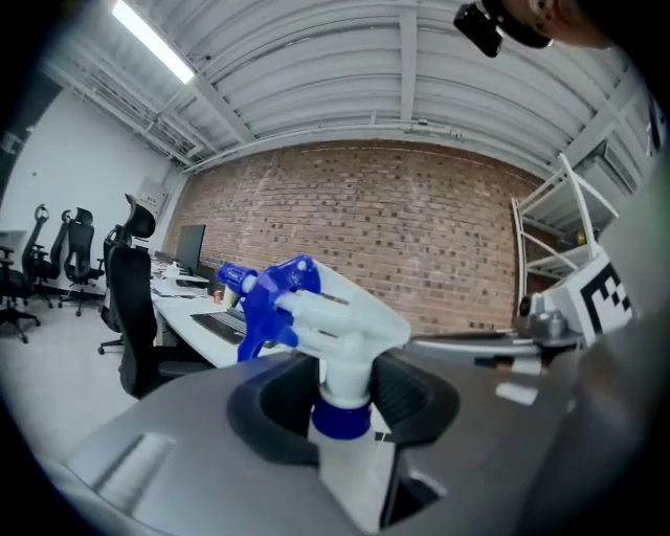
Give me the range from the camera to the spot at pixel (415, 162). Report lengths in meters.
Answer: Its depth is about 1.119 m.
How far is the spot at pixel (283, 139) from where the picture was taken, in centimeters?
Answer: Estimated at 136.7 cm.
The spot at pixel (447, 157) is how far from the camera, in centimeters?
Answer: Roughly 106.9 cm.
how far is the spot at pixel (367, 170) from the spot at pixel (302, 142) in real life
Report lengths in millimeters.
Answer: They're about 837 mm apart.
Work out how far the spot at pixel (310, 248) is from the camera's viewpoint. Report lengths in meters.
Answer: It's roughly 1.154 m from the lens.
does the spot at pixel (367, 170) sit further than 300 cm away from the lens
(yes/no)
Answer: No
